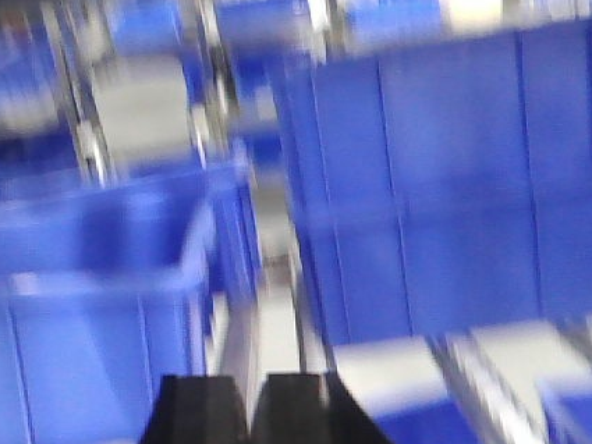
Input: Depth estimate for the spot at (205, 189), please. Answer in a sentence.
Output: The range from the camera to the spot at (205, 189) is 85.6 cm.
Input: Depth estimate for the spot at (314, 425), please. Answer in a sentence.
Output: The range from the camera to the spot at (314, 425) is 10.0 cm.
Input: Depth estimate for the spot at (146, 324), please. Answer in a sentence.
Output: The range from the camera to the spot at (146, 324) is 55.8 cm.
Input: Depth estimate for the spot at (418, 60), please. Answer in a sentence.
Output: The range from the camera to the spot at (418, 60) is 69.8 cm.
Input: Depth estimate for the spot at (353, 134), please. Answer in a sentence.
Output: The range from the camera to the spot at (353, 134) is 72.8 cm.
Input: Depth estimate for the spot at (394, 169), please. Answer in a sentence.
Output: The range from the camera to the spot at (394, 169) is 73.6 cm.
